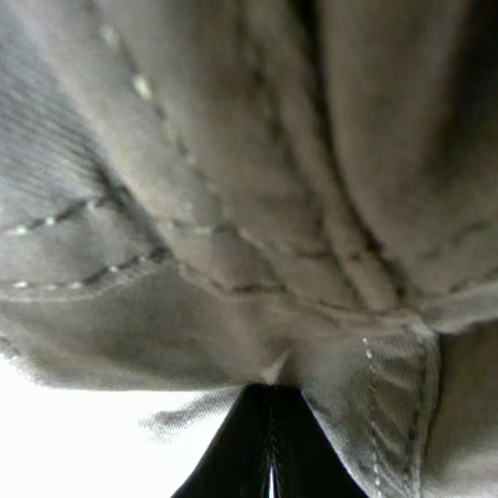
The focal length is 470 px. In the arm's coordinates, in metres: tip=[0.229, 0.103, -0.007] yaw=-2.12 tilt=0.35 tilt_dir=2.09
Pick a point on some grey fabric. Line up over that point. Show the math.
Grey fabric: pixel (318, 186)
Going straight down, the gripper lands at: (272, 396)
Gap right in the image ~ 0.006 m
Gap up in the image ~ 0.050 m
Image right, in the arm's axes = (cos(yaw), sin(yaw)) = (cos(-2.12), sin(-2.12)) = (-0.522, -0.853)
Image up, in the arm's axes = (-sin(yaw), cos(yaw)) = (0.853, -0.522)
Move = gap right * image right + gap up * image up = 0.006 * (-0.522, -0.853) + 0.050 * (0.853, -0.522) = (0.040, -0.031) m
New position = tip + move = (0.229, 0.103) + (0.040, -0.031) = (0.269, 0.072) m
Length of the move = sqrt(0.040**2 + (-0.031)**2) = 0.051 m
Lined up before moving (within 0.02 m)? 0.051 >= 0.02, so no
